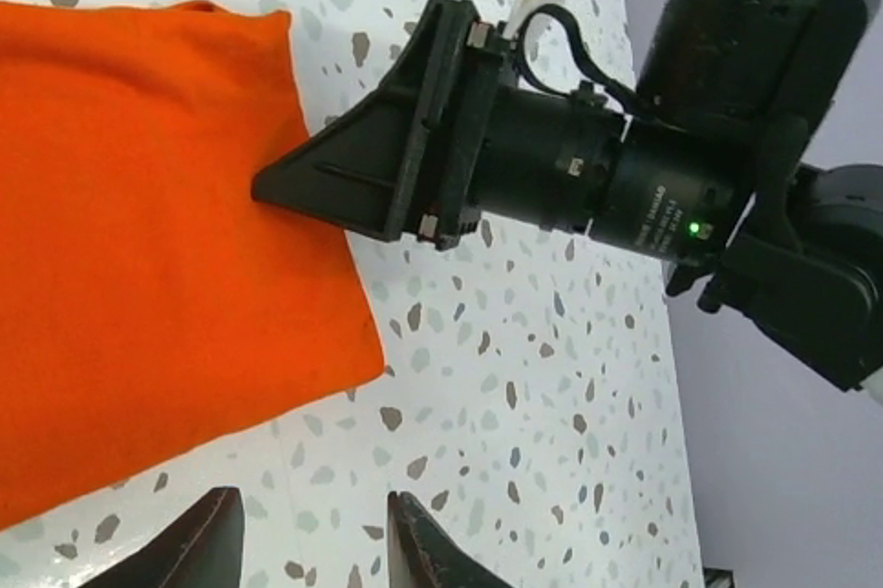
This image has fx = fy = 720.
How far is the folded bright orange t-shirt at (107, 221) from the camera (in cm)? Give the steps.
Physical size: about 19.5 cm
Edges: (30, 5), (188, 447)
Size in the image = sqrt((188 - 30)^2 + (447 - 5)^2) = 469 px
Depth = focal length * physical size / size in the image = 720 * 19.5 / 469 = 29.9 cm
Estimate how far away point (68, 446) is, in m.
0.290
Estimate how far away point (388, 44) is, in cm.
45.7
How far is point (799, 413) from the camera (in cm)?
69.2
